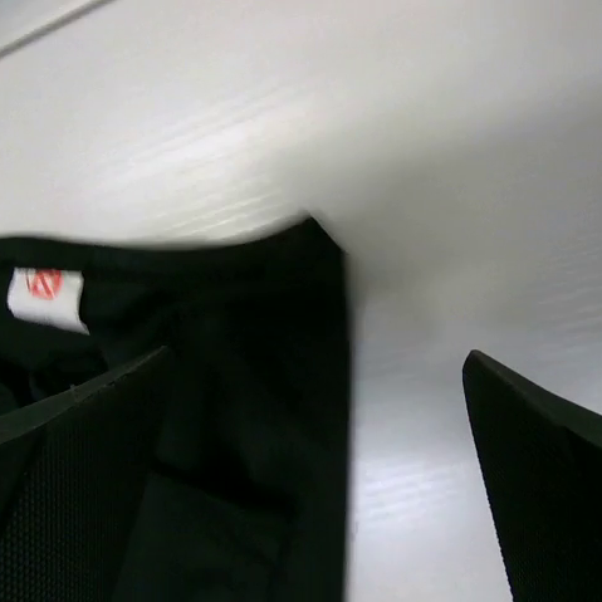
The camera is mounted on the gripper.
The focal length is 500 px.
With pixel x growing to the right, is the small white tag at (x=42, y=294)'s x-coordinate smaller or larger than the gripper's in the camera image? smaller
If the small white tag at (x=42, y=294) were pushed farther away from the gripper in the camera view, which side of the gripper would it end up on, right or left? left
